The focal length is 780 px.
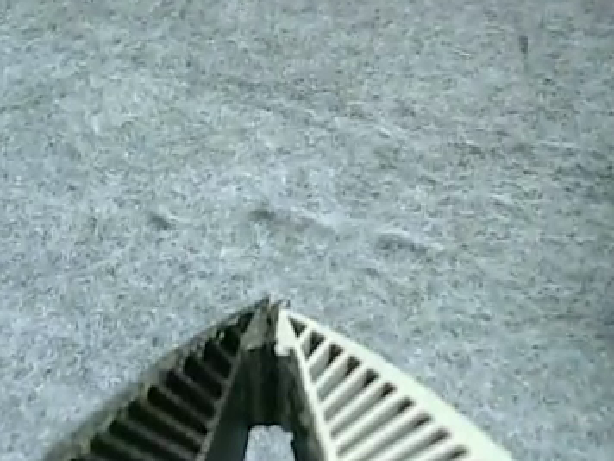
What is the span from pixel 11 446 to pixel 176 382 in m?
0.100

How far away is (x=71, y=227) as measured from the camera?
0.215 metres

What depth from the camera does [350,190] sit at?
0.209m

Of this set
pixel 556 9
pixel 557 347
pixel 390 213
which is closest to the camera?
pixel 557 347

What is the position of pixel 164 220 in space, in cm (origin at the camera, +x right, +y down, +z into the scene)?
(-3.9, -0.3, 21.2)

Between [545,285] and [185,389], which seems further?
[545,285]

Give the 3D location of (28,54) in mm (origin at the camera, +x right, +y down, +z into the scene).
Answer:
(-89, -56, 248)

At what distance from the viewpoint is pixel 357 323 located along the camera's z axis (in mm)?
191

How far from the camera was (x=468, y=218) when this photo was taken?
201 mm

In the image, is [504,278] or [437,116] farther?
[437,116]

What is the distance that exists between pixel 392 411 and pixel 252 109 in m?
0.142

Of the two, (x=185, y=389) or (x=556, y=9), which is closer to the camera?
(x=185, y=389)

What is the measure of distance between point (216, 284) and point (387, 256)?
4.4cm

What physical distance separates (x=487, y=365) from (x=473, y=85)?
83mm

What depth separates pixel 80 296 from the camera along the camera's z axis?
20.4 centimetres

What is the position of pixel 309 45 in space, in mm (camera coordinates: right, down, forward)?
(1, -56, 236)

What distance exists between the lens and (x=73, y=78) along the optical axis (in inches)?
9.48

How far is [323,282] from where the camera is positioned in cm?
19.7

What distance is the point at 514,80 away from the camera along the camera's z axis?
22.1 centimetres

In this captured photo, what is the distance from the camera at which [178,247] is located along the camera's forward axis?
0.208 meters

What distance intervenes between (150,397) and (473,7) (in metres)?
0.175

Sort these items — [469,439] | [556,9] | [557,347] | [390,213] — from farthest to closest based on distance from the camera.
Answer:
[556,9], [390,213], [557,347], [469,439]
